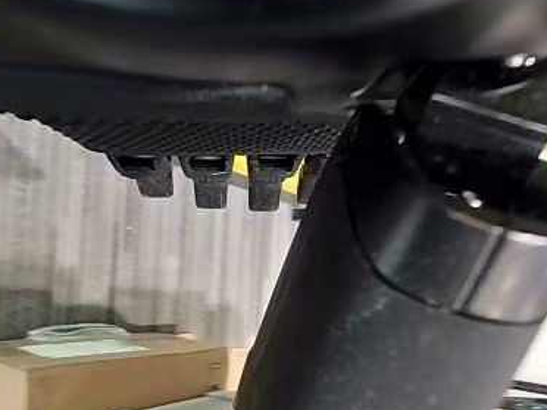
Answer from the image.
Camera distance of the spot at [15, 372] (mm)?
440 millimeters

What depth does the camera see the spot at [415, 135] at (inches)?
2.4 inches

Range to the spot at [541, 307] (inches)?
2.6 inches

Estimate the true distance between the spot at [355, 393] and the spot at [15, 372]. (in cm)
49.1 centimeters

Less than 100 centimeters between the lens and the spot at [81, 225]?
yep

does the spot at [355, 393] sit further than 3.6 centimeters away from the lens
yep

